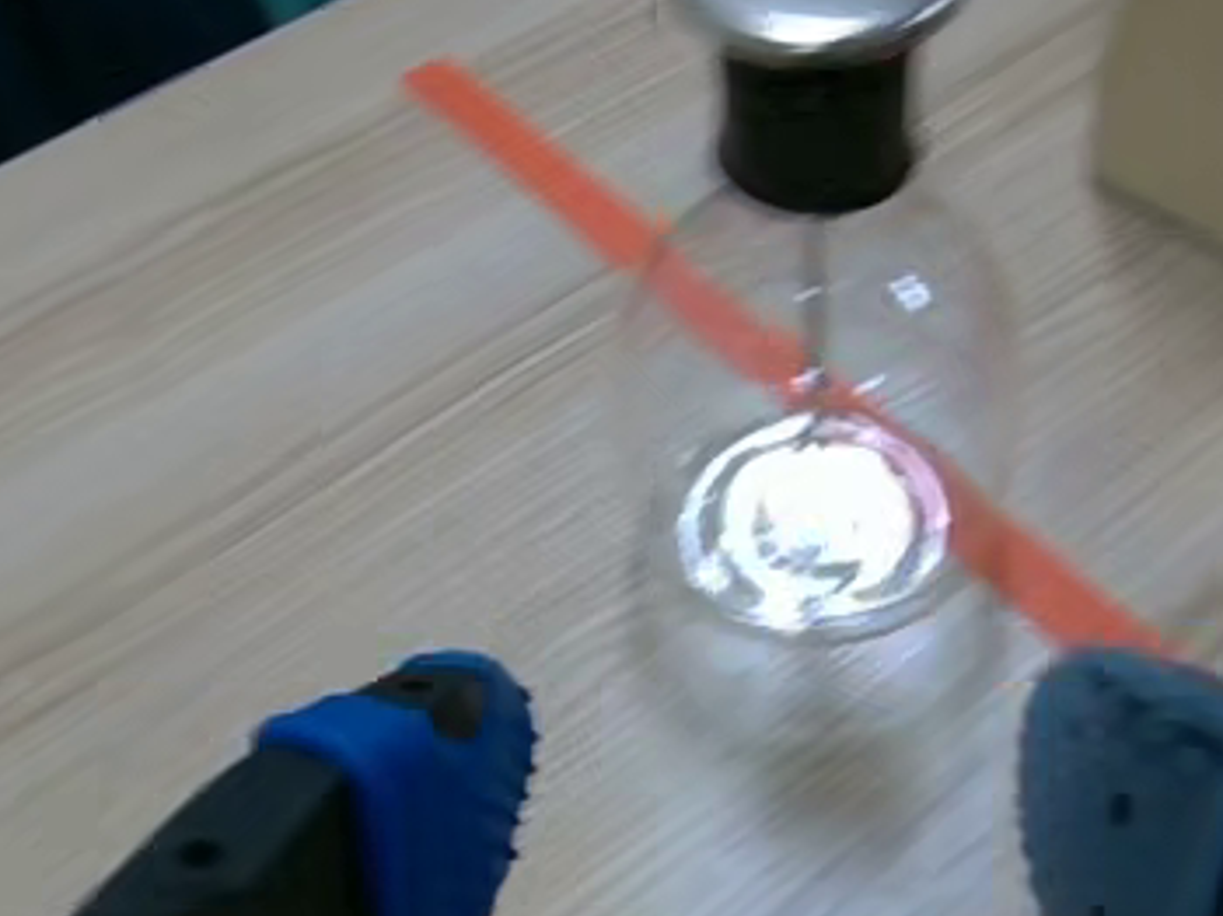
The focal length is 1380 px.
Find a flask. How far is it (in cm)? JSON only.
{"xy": [808, 592], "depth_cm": 32.4}
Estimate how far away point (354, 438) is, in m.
0.39
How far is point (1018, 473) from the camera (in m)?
0.36
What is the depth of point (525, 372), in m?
0.40
